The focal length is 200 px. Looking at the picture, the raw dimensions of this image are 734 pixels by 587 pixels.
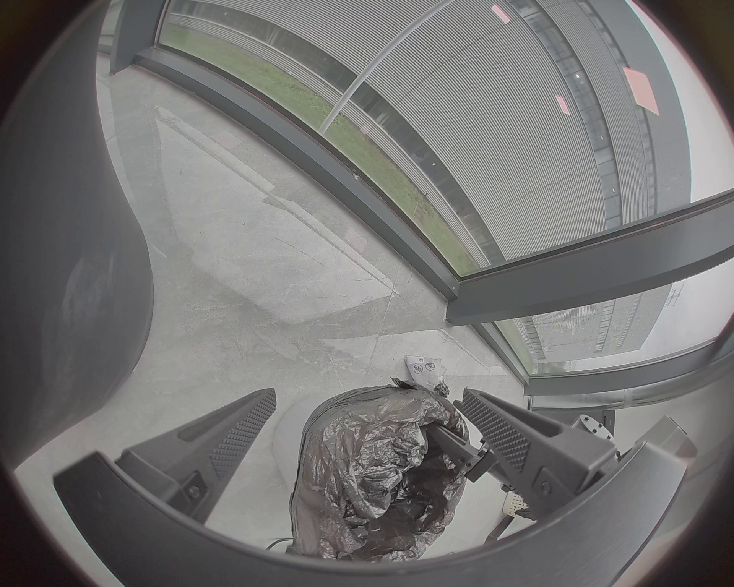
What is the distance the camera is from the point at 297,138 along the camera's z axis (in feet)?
1.166

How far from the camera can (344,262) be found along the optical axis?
43.8 cm

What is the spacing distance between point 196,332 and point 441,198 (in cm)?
57.9

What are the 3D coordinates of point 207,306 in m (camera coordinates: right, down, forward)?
(-0.249, 0.017, 0.258)

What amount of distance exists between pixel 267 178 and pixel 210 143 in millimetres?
149

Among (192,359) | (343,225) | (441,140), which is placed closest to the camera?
(192,359)

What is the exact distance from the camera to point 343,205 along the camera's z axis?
0.463 metres

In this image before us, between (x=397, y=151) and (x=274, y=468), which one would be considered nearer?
(x=274, y=468)

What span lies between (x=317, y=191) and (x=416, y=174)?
23.5 centimetres

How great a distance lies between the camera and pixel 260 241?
327mm

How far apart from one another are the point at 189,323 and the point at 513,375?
5.660 ft

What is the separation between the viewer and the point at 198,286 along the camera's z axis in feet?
0.827

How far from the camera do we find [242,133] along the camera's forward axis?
0.314 meters

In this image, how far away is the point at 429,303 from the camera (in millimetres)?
622

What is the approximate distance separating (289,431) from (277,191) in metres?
0.463

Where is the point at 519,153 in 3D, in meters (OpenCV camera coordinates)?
(0.301, -0.283, 0.282)

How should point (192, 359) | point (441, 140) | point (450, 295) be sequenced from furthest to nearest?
1. point (450, 295)
2. point (441, 140)
3. point (192, 359)

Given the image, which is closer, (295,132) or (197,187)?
(197,187)

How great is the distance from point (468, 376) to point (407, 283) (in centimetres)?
51.2

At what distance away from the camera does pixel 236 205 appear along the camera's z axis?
0.302m

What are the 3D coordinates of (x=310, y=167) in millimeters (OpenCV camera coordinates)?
(-131, -293, 397)

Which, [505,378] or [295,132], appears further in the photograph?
[505,378]

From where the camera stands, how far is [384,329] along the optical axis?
0.480 metres
